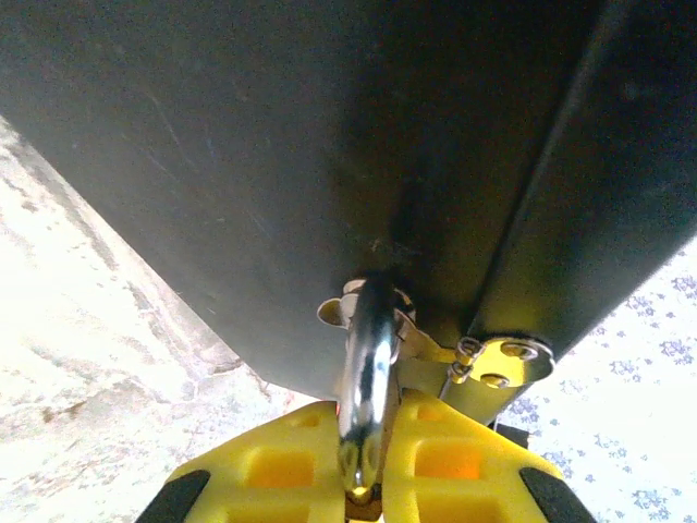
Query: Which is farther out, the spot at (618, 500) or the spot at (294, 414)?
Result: the spot at (618, 500)
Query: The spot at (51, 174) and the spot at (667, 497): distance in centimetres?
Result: ~80.7 cm
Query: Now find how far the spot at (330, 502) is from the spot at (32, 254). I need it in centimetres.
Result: ~7.9 cm
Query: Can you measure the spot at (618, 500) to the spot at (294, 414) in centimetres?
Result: ~73.0 cm
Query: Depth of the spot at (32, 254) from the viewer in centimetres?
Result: ~8.8 cm
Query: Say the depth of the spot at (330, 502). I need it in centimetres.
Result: ~5.6 cm
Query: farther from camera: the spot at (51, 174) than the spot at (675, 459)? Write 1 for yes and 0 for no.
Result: 0
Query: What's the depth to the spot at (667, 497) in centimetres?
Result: ~60.4 cm
